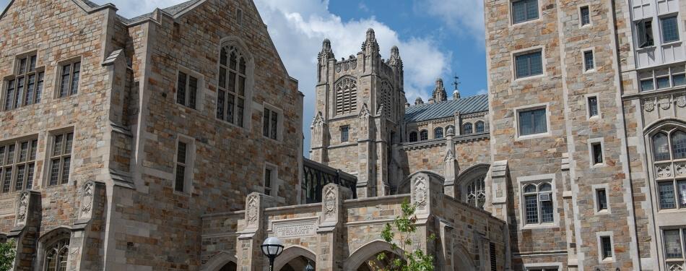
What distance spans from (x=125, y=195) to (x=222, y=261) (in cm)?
445

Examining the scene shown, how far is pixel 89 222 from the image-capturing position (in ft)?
70.6

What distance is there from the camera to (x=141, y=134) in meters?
23.2

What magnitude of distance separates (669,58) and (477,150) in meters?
24.7

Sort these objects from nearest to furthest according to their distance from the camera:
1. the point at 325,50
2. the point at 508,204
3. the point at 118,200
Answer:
1. the point at 118,200
2. the point at 508,204
3. the point at 325,50

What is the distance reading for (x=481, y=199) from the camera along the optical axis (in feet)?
152

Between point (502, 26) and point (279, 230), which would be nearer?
point (279, 230)

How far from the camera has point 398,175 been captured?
5288 cm

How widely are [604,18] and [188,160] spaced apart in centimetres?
1665

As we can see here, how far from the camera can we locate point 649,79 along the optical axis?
23797 millimetres

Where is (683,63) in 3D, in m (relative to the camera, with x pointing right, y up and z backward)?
(11.84, 2.51, -23.19)

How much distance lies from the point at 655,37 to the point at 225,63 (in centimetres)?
1660

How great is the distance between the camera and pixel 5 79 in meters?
27.1

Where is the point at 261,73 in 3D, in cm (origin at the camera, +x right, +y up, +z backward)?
(-357, 271, -2906)

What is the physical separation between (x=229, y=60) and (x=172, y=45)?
3.21 meters

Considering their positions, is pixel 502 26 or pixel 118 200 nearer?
pixel 118 200

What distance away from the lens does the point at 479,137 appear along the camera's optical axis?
4788 cm

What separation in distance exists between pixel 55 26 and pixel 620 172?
2190 centimetres

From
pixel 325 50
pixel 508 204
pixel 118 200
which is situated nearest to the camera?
pixel 118 200

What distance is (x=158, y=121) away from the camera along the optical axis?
24062 mm

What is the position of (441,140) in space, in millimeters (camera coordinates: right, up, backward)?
(7422, -381, -50188)

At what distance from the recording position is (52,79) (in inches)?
998
